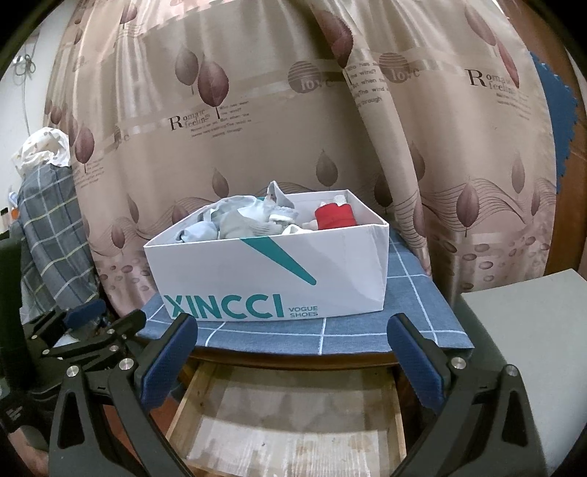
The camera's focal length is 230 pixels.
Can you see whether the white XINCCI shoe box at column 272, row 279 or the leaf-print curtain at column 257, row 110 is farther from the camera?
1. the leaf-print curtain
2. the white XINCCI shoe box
1
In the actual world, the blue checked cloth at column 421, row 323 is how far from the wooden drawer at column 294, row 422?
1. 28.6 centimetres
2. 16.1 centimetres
1
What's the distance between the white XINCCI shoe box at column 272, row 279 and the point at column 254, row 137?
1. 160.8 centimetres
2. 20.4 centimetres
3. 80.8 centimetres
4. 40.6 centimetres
4
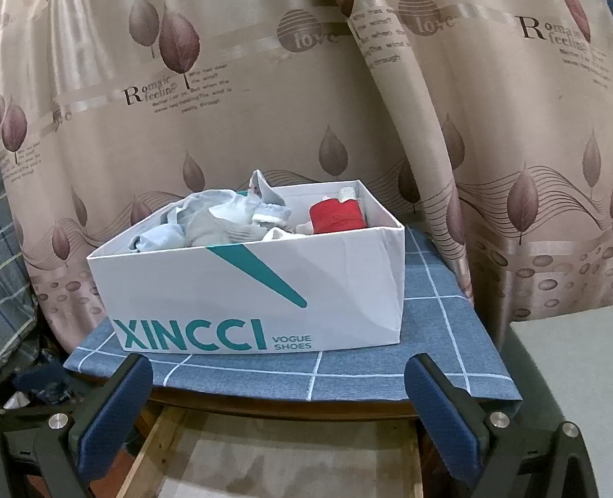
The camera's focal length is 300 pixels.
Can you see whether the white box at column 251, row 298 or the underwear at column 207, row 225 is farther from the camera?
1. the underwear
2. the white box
1
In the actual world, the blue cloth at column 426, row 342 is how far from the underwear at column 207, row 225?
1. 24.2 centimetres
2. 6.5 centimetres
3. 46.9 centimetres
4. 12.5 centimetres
1
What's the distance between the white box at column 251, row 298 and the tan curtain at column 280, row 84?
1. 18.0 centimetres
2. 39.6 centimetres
2
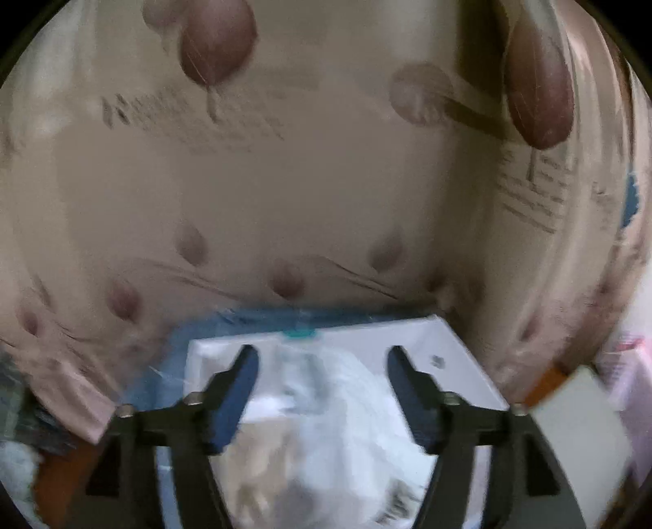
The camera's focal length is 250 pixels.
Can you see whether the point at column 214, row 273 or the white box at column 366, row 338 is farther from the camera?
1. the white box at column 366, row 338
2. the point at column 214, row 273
2
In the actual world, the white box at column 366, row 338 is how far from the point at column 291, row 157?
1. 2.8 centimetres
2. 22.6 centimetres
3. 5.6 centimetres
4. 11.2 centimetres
2
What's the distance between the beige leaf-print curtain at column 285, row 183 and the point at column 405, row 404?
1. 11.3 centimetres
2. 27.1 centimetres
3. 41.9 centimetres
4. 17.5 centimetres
2
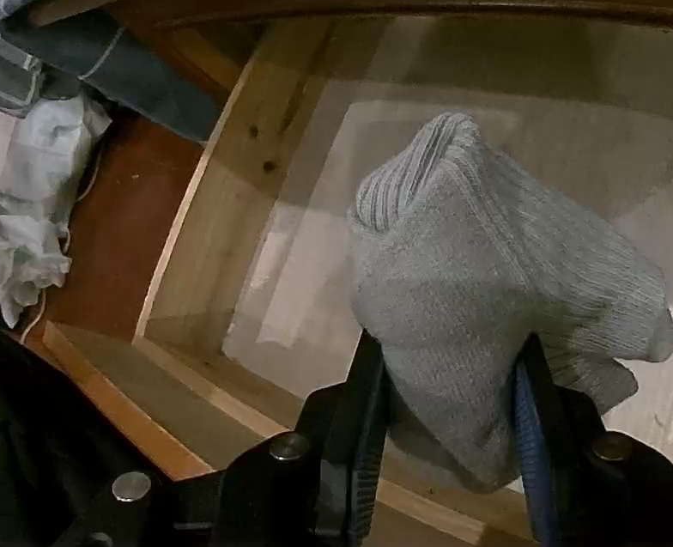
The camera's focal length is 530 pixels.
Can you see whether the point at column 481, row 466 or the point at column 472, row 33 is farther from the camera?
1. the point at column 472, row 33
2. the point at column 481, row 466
1
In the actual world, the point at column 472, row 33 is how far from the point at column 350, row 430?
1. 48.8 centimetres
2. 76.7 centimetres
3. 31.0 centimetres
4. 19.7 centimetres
3
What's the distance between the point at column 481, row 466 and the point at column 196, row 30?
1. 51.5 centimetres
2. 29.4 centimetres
2
